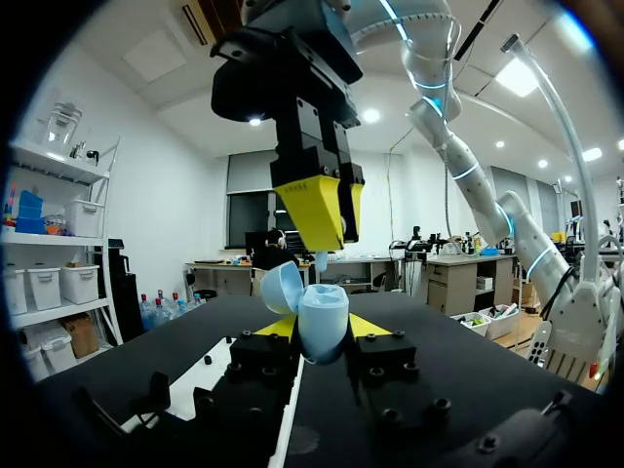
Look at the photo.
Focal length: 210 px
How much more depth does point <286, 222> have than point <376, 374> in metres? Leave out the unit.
3.08

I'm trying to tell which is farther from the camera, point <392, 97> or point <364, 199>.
point <364, 199>

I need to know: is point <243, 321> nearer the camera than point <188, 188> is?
Yes.

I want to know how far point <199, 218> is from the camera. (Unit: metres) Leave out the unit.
2.68

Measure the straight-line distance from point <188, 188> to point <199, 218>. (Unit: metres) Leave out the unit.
0.50

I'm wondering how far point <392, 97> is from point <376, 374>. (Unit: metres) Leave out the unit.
2.39

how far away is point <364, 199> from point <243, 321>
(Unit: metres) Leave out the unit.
2.78

